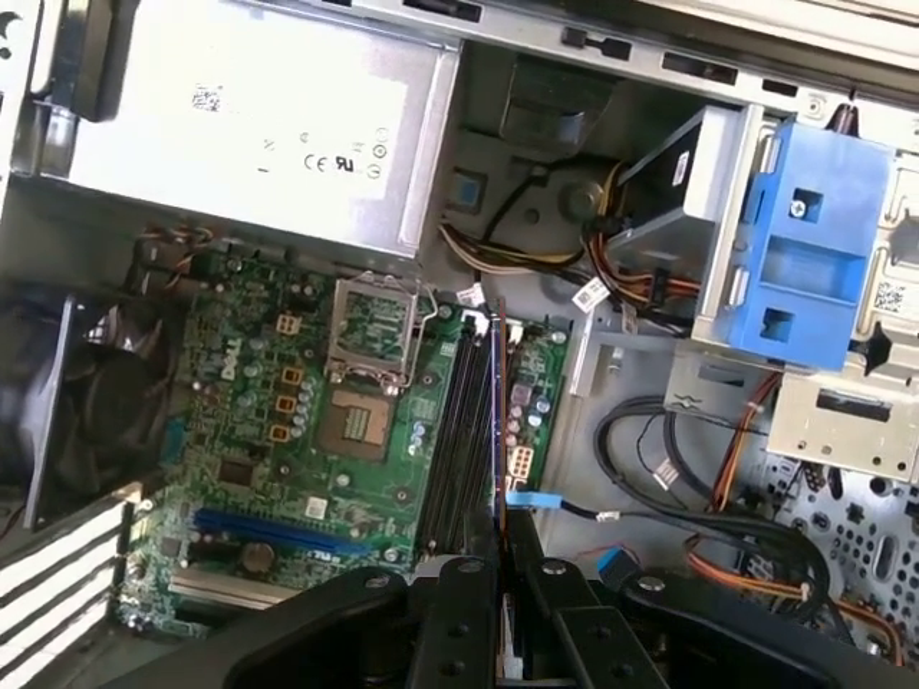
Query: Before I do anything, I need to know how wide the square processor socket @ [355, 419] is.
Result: To fit around the square processor socket @ [355, 419], the fingers should spread 1.7 in.
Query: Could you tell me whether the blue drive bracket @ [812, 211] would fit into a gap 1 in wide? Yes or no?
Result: no
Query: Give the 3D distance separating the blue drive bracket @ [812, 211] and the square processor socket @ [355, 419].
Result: As the crow flies, the blue drive bracket @ [812, 211] to the square processor socket @ [355, 419] is 10.3 in.
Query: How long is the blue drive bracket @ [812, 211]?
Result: At its longest, the blue drive bracket @ [812, 211] measures roughly 3.2 in.
